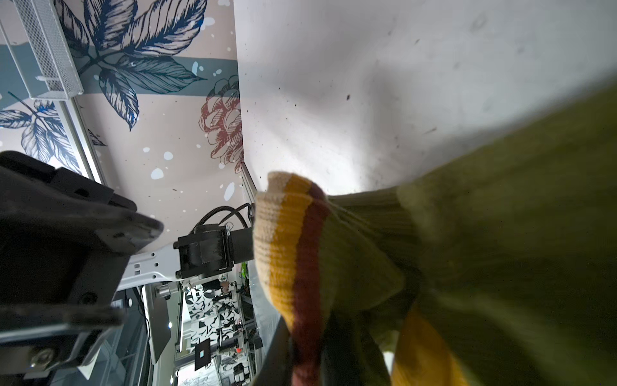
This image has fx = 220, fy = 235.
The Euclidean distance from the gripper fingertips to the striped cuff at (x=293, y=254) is four centimetres.
